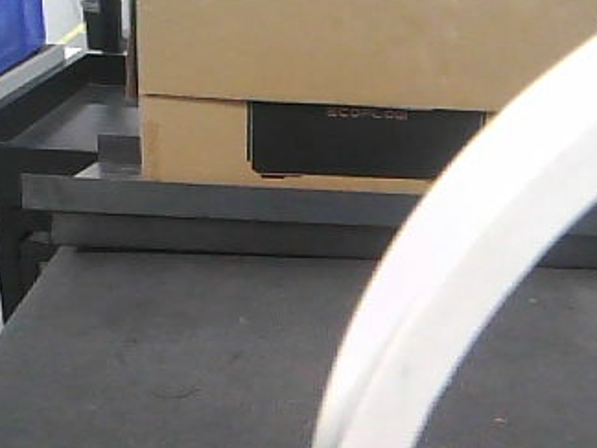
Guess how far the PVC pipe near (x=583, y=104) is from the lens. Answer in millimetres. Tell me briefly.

Around 83 millimetres.

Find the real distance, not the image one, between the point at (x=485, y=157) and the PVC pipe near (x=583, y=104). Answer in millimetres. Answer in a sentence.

It's about 11 millimetres.

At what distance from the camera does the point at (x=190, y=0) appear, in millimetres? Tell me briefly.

Roughly 896 millimetres from the viewpoint.

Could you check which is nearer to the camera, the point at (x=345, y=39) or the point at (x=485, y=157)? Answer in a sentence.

The point at (x=485, y=157) sits closer.

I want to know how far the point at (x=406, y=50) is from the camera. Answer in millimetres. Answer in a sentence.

The point at (x=406, y=50) sits about 905 millimetres away.

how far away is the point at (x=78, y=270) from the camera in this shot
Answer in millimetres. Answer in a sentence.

The camera is 935 millimetres from the point at (x=78, y=270).

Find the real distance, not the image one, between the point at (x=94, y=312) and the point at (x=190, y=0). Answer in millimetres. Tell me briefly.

Estimated: 314 millimetres.

